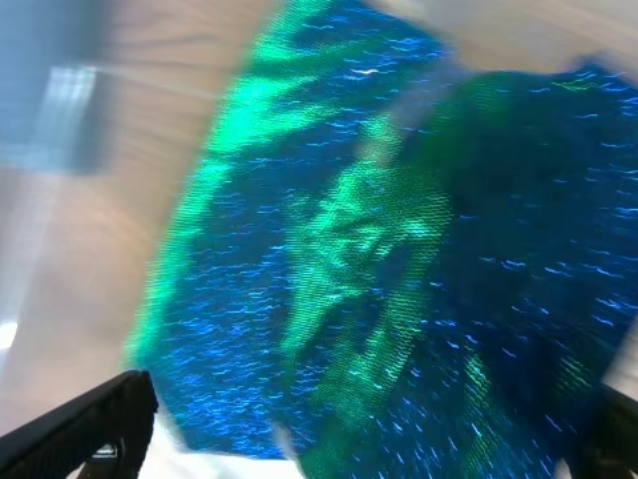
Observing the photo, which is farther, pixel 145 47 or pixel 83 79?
pixel 83 79

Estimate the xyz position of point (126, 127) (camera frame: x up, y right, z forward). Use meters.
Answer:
(0.070, -0.118, 0.276)

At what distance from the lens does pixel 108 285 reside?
11.51 inches

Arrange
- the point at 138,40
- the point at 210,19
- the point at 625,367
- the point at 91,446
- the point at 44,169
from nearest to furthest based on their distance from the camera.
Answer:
the point at 91,446 → the point at 625,367 → the point at 210,19 → the point at 138,40 → the point at 44,169

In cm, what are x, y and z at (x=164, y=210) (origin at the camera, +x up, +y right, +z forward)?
(1.7, -9.3, 26.9)

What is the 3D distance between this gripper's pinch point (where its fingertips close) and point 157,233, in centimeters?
21.0

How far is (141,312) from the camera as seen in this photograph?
0.283 meters

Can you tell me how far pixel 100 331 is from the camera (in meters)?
0.299

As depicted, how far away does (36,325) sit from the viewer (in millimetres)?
323

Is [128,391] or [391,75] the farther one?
[391,75]

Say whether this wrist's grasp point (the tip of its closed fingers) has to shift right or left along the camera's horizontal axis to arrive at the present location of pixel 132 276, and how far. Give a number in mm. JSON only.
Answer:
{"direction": "left", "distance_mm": 125}

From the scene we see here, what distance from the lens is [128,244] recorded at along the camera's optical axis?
28.3cm

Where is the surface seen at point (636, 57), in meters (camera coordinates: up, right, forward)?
(0.074, 0.129, 0.164)

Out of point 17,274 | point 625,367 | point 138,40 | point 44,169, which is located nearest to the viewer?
point 625,367

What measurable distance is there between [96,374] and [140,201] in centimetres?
12.5

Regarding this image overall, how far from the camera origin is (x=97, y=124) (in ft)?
0.937

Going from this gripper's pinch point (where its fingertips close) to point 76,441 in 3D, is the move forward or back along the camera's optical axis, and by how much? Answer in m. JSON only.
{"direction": "back", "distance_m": 0.021}

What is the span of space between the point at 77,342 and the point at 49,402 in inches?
2.23

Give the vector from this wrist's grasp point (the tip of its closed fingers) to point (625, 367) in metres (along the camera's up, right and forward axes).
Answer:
(-0.021, 0.124, 0.079)

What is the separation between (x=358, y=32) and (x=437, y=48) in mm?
39

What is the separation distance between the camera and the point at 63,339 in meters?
0.314

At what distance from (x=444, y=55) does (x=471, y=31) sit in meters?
0.015

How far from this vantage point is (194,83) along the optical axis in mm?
254

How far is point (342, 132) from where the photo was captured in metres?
0.204

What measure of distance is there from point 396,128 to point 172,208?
0.146 m

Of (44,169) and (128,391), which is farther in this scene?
(44,169)

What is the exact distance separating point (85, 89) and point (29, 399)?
0.748 feet
